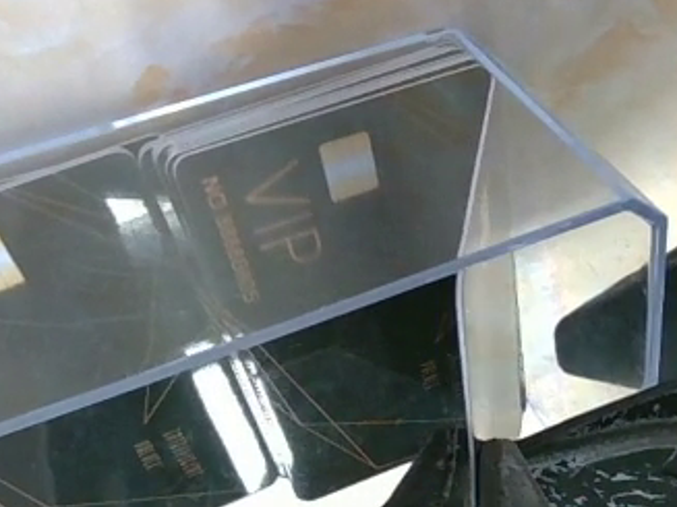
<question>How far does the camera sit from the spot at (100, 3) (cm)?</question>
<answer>14.3 cm</answer>
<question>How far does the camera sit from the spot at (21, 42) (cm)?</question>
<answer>14.4 cm</answer>
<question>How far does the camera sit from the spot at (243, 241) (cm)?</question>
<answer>15.4 cm</answer>
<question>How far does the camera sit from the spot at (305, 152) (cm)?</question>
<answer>15.4 cm</answer>
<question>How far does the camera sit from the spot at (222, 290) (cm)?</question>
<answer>15.5 cm</answer>
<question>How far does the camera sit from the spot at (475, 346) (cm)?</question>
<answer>18.4 cm</answer>
